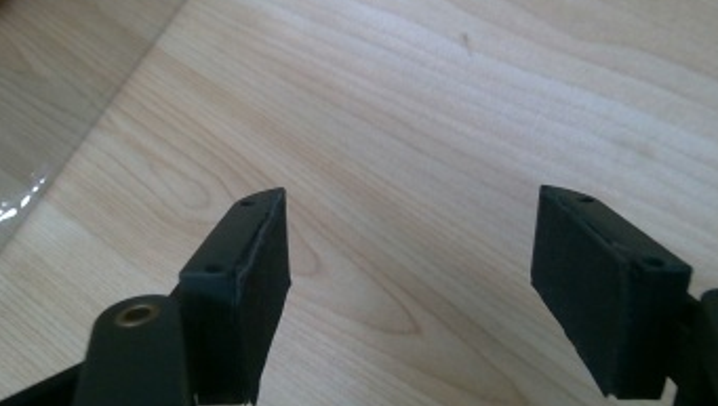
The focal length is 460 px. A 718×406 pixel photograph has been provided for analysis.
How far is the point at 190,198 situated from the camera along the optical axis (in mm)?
176

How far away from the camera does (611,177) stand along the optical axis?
0.153 meters

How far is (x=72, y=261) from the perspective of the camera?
0.179 metres

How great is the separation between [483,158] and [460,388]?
3.06 inches

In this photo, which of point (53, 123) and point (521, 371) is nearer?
point (521, 371)

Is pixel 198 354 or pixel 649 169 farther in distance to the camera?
pixel 649 169

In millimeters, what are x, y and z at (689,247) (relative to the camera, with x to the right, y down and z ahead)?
(108, 14, 146)

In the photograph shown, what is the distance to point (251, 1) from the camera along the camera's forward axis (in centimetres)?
18.9

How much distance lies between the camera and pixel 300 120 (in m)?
0.175

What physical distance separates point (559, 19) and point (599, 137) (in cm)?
4.8

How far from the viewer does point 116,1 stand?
7.86 inches

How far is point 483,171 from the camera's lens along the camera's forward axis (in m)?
0.161

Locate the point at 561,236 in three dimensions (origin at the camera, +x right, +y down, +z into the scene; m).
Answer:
(0.039, 0.007, 0.088)

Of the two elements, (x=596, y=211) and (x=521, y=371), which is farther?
(x=521, y=371)

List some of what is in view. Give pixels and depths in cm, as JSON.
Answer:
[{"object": "bag", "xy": [3, 146], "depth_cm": 19.4}]

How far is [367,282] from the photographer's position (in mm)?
160

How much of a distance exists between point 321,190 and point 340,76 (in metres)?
0.045

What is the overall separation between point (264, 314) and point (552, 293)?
5.7 cm
